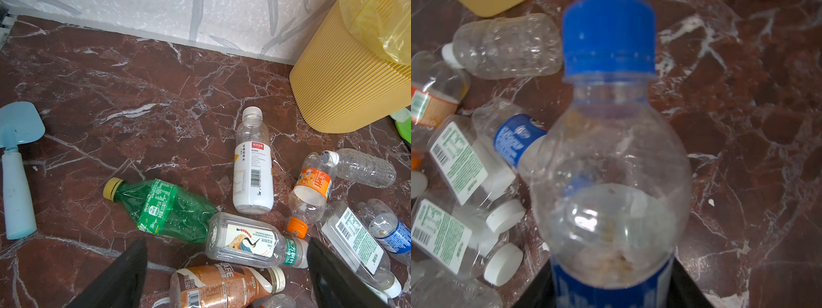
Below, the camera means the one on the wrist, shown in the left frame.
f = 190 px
What two moves in the plane perpendicular to the gripper's axis would put the TCP in line with the amber bottle at [221, 285]?

Left: 0.6 centimetres / down: 16.9 centimetres

How distant is the crane-label bottle at [247, 243] from the gripper fingertips?

18.9 centimetres

Depth estimate for the amber bottle at [221, 285], please.

23.6 centimetres

Which way must you shift to be aligned with the green bottle at [163, 207]: left or right?

Left

How far is the green bottle at [163, 207] beyond where the jaws currently end, along the gripper axis?

14.3 centimetres

